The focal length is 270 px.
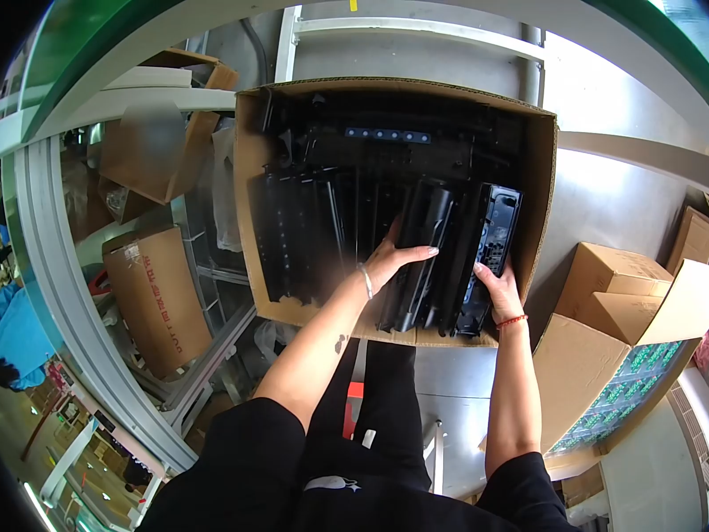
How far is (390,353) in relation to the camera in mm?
591

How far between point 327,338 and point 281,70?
75.1 cm

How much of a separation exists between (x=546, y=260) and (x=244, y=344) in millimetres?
1364

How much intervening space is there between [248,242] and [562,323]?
0.697 metres

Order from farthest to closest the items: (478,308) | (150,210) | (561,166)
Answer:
1. (150,210)
2. (561,166)
3. (478,308)

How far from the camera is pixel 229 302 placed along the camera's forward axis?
4.094ft

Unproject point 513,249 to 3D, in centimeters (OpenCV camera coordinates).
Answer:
(27.1, -3.0, 40.8)

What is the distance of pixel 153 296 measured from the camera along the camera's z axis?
75.5 centimetres

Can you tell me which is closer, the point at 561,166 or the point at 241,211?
the point at 241,211

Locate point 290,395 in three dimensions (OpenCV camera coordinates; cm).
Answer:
(-7.5, 14.6, 27.9)

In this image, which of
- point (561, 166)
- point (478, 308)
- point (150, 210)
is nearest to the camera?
point (478, 308)

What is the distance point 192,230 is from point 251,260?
1.969 ft

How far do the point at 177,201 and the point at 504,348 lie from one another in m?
1.055

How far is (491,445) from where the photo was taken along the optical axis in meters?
0.288

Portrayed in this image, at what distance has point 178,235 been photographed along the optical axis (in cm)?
80.2

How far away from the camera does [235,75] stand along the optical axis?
1.947 ft

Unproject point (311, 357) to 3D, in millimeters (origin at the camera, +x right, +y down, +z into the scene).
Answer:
(-53, 109, 310)

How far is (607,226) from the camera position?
66.4 cm

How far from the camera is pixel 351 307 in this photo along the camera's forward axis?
1.185 ft

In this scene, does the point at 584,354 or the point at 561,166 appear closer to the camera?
the point at 584,354

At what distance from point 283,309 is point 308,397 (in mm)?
240

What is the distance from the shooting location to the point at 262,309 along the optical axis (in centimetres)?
49.0
